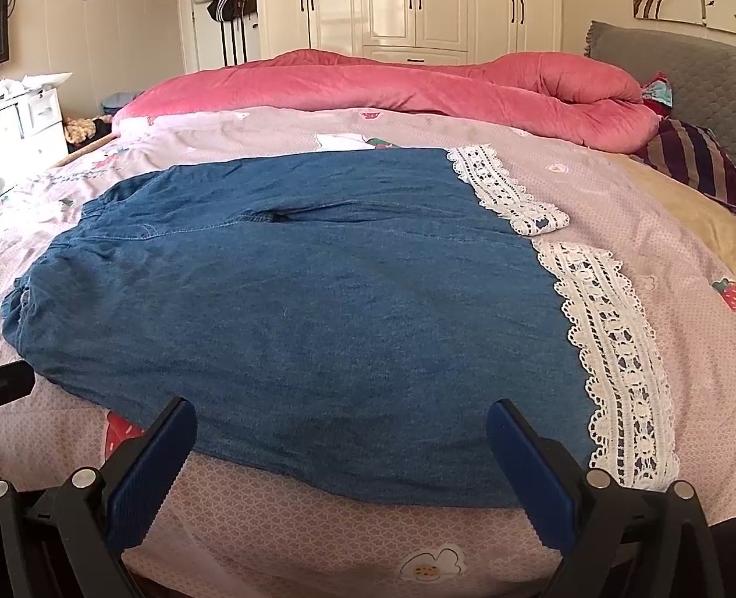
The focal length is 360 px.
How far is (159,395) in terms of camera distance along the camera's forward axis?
0.490 feet

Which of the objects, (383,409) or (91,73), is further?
(91,73)

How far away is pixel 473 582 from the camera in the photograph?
0.123 meters

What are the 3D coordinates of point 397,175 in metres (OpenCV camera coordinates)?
(0.034, -0.138, 0.385)

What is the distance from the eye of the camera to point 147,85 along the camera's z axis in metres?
2.165

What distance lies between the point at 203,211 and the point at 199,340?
0.193 meters

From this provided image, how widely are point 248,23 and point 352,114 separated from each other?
9.860ft

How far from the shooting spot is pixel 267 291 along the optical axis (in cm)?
21.6

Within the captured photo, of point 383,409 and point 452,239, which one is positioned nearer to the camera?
point 383,409

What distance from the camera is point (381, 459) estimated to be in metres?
0.138

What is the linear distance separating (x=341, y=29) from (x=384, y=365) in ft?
9.352

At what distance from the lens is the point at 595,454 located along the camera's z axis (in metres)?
0.124

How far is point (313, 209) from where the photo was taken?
29.6 centimetres

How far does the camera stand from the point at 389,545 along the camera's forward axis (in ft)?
0.418

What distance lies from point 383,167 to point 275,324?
0.276m

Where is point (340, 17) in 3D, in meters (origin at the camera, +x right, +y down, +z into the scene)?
(-0.158, -2.115, 2.053)

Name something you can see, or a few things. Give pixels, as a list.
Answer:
- white lace hems [619, 363]
